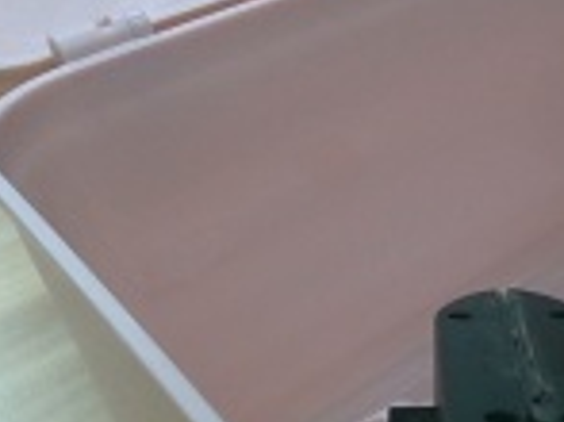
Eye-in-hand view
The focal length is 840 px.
Between pixel (51, 166) and pixel (393, 239), what's closest to the camera?
Answer: pixel (51, 166)
From the camera, how far is pixel (416, 13)?
Answer: 235 mm
What is the depth value of pixel (266, 36)?
Answer: 215 mm
Say whether pixel (366, 393) is located less than 100 mm from the camera that shot this.
Answer: no
Report the point-to-point distance between pixel (416, 13) and pixel (266, 36).
Answer: 47 mm
At what distance from the camera does pixel (408, 228) appear?
Answer: 260 mm
Pixel (339, 182) is how far from the camera?
Answer: 240 mm
